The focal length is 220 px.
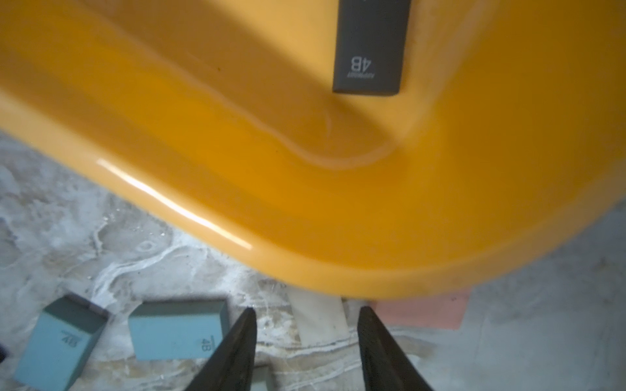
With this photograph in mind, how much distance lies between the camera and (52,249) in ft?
0.351

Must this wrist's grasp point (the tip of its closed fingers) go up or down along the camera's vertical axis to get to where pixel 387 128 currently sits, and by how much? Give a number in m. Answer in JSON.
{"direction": "up", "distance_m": 0.077}

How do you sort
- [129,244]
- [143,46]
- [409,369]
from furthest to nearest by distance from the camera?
[129,244]
[143,46]
[409,369]

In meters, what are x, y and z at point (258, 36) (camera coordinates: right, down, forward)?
(-0.019, -0.058, 0.086)

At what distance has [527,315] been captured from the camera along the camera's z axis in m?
0.121

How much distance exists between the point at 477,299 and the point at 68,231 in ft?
0.687

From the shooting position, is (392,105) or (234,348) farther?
(392,105)

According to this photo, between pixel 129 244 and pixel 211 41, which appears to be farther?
pixel 129 244

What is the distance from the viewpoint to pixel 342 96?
3.60 inches

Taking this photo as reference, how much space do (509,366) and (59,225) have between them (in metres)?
0.250

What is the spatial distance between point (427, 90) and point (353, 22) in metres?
0.039

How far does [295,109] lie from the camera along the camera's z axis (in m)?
0.092

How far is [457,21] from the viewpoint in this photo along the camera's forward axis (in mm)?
86

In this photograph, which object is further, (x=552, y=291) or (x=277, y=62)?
(x=552, y=291)

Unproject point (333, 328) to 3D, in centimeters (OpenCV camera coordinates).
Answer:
(1.2, 6.1, 10.8)

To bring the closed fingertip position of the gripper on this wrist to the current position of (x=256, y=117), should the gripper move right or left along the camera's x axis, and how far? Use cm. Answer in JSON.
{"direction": "left", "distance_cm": 2.2}

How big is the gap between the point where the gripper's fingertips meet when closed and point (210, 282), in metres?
0.054

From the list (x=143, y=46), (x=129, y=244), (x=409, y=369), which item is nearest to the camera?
(x=409, y=369)

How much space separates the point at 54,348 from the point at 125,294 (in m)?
0.038

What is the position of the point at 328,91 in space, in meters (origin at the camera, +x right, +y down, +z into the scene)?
(0.008, -0.040, 0.091)

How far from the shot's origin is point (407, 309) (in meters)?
0.108

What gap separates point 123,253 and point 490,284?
0.618 feet

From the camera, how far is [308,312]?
0.346ft

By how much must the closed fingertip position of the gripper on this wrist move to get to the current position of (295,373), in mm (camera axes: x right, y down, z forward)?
(-8, 45, 31)

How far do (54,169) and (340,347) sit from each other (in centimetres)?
16.2

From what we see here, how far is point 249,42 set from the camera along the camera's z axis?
87mm

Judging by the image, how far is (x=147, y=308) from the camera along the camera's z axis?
110 millimetres
